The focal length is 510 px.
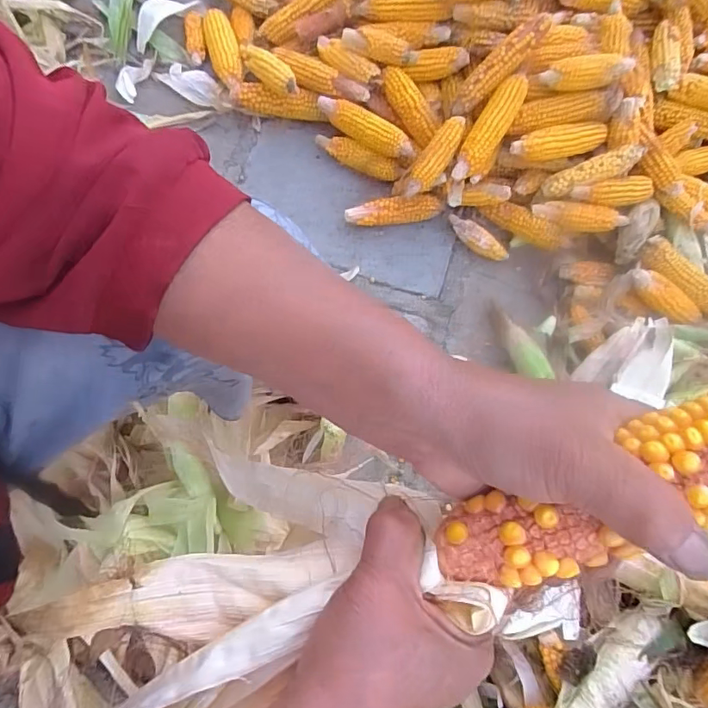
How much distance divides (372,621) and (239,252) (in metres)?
0.17

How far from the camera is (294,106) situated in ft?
2.80

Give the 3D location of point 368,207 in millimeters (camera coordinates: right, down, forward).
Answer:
(23, -236, 815)

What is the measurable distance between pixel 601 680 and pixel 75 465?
62.6 centimetres

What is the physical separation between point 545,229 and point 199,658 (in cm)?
78.9

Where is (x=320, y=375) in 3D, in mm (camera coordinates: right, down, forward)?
(-14, 10, 220)

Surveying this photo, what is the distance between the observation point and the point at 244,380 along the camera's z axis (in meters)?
0.37

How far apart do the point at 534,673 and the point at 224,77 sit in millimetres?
966

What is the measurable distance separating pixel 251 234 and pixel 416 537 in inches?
6.12

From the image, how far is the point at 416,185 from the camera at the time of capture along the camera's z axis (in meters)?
0.79

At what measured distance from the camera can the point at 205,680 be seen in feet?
0.72

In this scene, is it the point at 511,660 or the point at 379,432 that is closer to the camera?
the point at 379,432

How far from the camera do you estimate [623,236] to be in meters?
0.81

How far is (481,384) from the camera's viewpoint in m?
0.20

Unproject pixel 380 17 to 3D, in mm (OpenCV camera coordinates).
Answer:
(43, -549, 828)

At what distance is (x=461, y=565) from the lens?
0.719 ft

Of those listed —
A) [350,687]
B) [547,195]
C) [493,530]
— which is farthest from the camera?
[547,195]

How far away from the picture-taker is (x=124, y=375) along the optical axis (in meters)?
0.32

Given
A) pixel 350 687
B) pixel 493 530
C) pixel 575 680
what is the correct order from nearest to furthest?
pixel 350 687 < pixel 493 530 < pixel 575 680

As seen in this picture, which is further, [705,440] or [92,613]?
[92,613]

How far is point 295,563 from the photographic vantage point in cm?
24.4

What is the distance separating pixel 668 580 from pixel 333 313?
1.789 feet

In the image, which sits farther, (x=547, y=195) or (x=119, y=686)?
(x=547, y=195)
